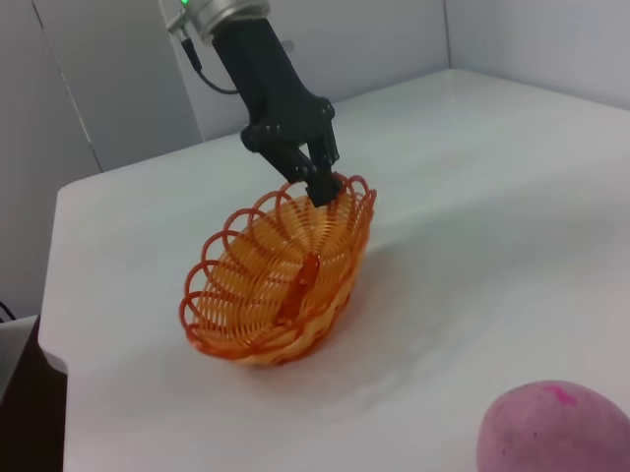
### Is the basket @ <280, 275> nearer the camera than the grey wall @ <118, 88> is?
Yes

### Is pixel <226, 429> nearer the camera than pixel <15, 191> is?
Yes

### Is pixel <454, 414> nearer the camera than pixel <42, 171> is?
Yes

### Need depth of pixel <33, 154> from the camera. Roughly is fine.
~119 cm

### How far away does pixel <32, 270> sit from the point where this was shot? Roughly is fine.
~127 cm

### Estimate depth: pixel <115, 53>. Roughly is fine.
~113 cm

